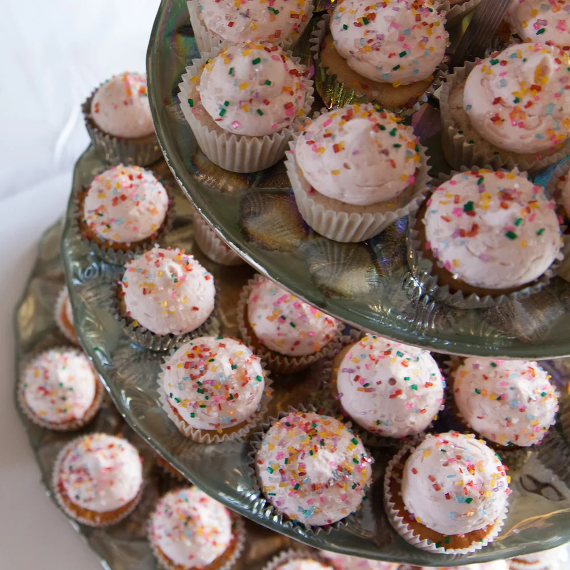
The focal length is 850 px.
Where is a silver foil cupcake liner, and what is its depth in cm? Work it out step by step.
Pixel: (273, 355)
Endpoints: (237, 317), (317, 361)
Span in pixels = √((317 - 237)² + (361 - 317)²) = 91 px
True span ≈ 3.9 cm
Distance from the camera = focal length · true span / span in pixels = 850 · 3.9 / 91 = 36.4 cm
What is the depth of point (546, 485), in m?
0.34
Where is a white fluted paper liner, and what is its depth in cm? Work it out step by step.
Pixel: (345, 213)
Endpoints: (296, 203), (419, 205)
Span in pixels = √((419 - 296)² + (205 - 203)²) = 123 px
True span ≈ 4.0 cm
Distance from the camera = focal length · true span / span in pixels = 850 · 4.0 / 123 = 27.6 cm
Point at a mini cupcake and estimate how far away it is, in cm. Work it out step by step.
Pixel: (484, 239)
Endpoints: (410, 263), (556, 216)
Span in pixels = √((556 - 410)² + (263 - 216)²) = 153 px
True span ≈ 4.7 cm
Distance from the camera = focal length · true span / span in pixels = 850 · 4.7 / 153 = 26.1 cm
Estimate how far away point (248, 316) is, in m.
0.37
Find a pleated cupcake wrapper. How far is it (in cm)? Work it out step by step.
Pixel: (459, 296)
Endpoints: (408, 265), (538, 292)
Span in pixels = √((538 - 408)² + (292 - 265)²) = 133 px
True span ≈ 4.3 cm
Distance from the camera = focal length · true span / span in pixels = 850 · 4.3 / 133 = 27.5 cm
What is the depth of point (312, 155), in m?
0.27
